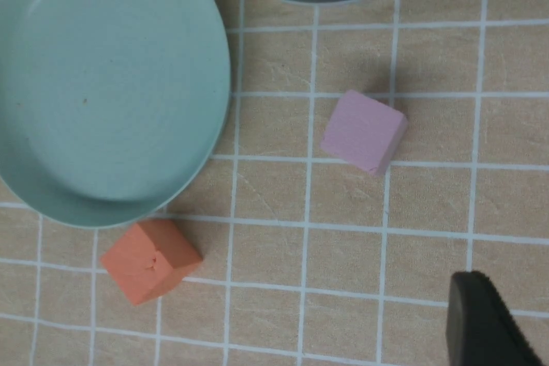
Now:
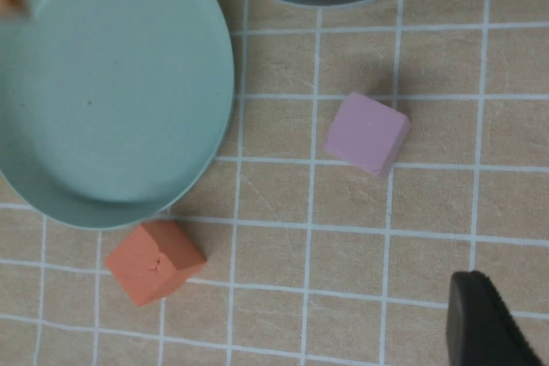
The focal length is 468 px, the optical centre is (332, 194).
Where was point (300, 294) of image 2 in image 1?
[297, 293]
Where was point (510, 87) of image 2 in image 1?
[507, 85]
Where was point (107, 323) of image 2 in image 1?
[104, 322]
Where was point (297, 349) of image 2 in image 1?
[294, 348]
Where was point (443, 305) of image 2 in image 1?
[441, 303]
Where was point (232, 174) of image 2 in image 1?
[229, 172]
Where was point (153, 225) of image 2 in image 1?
[149, 224]
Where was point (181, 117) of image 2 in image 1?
[177, 115]
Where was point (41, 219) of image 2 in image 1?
[37, 218]
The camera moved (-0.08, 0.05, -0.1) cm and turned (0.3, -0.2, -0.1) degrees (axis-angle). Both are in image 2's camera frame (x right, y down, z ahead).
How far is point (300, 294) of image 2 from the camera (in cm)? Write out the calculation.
Same point in image 1: (297, 293)
Lens distortion: small
Without the rotation = (297, 293) rotated by (-0.3, 0.2, 0.1) degrees = (298, 295)
Disparity in x = 298 - 300 = -2 px, too small to triangulate
Estimated depth ≈ 28.6 cm
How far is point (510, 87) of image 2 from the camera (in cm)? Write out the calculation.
Same point in image 1: (507, 85)
Lens distortion: small
Without the rotation = (507, 85) rotated by (-0.3, 0.2, 0.1) degrees = (509, 88)
Disparity in x = 509 - 510 = -1 px, too small to triangulate
Estimated depth ≈ 26.0 cm
